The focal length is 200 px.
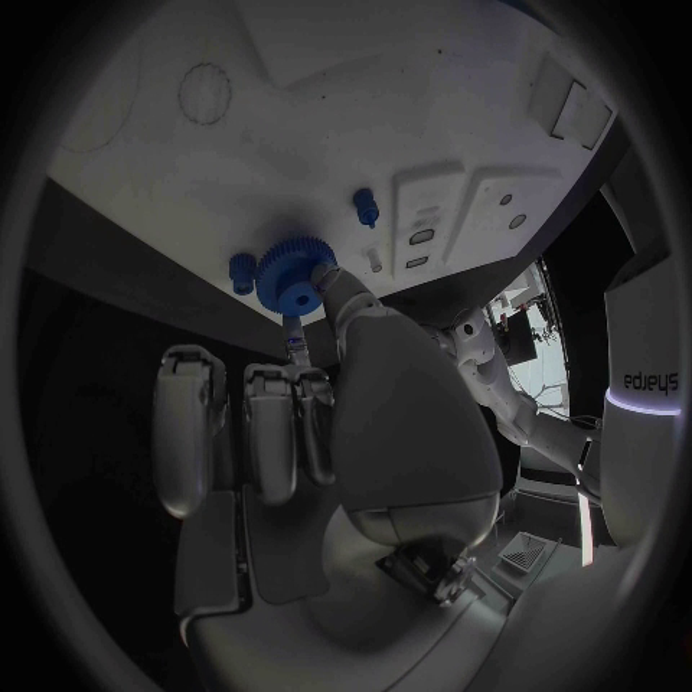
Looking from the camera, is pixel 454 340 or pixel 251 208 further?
pixel 454 340

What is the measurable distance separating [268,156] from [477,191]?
149mm

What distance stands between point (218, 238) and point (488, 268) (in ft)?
1.197

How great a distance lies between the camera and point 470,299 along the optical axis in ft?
1.296

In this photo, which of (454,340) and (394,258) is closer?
(394,258)

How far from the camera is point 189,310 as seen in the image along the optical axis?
0.173m

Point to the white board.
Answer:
(173, 160)

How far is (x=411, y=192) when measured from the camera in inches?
4.35

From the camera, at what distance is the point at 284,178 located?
9.1cm

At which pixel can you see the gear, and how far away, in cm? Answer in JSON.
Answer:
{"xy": [299, 276], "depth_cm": 13.5}

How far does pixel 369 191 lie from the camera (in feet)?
0.367

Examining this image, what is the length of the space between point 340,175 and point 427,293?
25.1cm

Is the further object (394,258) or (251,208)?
(394,258)

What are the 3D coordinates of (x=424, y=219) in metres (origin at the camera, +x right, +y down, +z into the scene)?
(0.067, -0.081, 0.135)

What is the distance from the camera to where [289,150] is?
0.077 m

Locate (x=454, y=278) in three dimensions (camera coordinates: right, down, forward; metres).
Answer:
(0.181, -0.085, 0.272)

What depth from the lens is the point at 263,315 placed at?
0.237 m

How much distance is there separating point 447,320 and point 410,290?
1.104 feet

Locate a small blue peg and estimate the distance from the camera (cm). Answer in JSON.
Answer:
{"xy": [241, 273], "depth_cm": 12.9}

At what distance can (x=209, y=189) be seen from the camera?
0.078m
